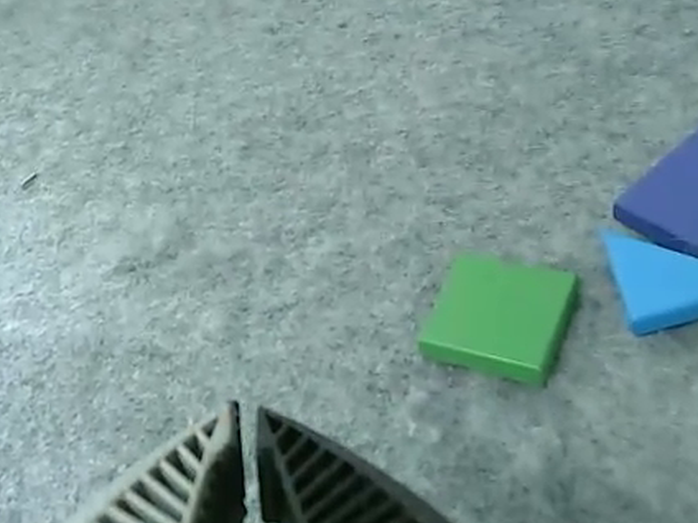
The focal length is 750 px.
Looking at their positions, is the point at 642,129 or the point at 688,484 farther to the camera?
the point at 642,129

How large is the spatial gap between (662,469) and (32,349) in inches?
7.88

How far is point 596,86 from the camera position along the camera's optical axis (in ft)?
0.89

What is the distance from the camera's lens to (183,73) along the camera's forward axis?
0.33 metres

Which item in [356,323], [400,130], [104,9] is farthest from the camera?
[104,9]

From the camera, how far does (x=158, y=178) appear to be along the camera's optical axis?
295mm

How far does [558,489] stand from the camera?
0.18 metres

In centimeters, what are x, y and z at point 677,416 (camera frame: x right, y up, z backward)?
(8.0, -3.8, -18.8)

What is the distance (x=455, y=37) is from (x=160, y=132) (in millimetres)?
125

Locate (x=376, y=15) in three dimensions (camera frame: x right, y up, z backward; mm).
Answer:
(11, 103, -323)

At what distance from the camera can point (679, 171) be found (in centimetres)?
22.8

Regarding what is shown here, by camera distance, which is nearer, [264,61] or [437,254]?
[437,254]

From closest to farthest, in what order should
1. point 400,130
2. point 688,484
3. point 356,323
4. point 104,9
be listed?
point 688,484 → point 356,323 → point 400,130 → point 104,9

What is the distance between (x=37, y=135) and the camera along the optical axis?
330 mm

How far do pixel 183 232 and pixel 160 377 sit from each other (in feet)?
0.20

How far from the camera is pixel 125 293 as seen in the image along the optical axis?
0.26 meters

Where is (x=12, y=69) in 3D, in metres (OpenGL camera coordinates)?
(-0.165, 0.094, -0.365)

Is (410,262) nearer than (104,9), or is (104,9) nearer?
(410,262)

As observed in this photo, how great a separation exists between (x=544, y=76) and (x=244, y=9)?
0.15m

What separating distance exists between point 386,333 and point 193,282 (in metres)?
0.07

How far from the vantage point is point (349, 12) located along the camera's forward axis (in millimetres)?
330

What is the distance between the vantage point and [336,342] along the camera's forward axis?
223 mm

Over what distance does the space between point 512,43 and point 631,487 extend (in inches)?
6.95
